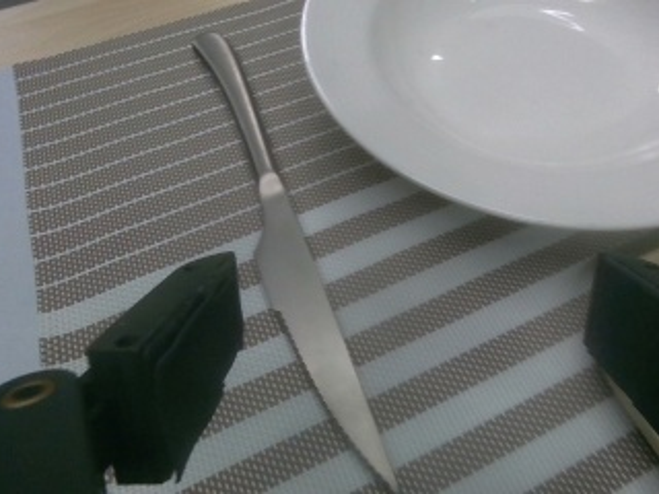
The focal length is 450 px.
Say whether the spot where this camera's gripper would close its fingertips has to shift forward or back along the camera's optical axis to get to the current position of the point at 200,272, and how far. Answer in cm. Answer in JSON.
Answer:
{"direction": "back", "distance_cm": 2.4}

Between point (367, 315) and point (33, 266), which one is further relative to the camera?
point (33, 266)

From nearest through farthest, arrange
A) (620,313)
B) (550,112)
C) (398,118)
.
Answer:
1. (620,313)
2. (398,118)
3. (550,112)

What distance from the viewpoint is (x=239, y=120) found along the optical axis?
0.214 meters

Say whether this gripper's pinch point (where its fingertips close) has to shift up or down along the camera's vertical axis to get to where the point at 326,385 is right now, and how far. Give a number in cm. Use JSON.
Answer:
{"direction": "down", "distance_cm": 3.9}

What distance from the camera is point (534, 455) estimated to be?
0.134 meters

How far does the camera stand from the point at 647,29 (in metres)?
0.203

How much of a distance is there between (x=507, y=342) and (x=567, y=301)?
28 millimetres

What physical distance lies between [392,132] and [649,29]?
15.2 centimetres

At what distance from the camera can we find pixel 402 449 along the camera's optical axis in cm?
14.0

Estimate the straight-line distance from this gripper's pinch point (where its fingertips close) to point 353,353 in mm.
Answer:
54

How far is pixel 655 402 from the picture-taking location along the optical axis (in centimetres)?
7.1

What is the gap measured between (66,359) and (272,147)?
0.381ft

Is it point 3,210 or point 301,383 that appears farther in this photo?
point 3,210

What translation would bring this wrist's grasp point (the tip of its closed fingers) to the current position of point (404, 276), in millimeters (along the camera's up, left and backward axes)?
(-4, -8, -56)

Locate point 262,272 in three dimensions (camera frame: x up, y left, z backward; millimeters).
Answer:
(-10, 25, -175)

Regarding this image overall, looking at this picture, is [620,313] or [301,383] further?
[301,383]

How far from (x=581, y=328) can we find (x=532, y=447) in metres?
0.046

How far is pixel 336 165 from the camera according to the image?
19.8 centimetres

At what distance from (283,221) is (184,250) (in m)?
0.041

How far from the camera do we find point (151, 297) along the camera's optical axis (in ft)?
0.259

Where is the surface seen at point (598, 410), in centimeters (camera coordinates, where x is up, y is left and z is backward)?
(-5.4, -8.8, -13.8)

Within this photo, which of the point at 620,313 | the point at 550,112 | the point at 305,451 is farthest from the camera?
the point at 550,112

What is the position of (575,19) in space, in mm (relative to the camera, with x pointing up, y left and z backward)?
(117, -126, -218)

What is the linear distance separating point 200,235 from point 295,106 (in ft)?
0.260

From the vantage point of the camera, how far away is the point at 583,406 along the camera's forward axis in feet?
0.456

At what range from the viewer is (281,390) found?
153mm
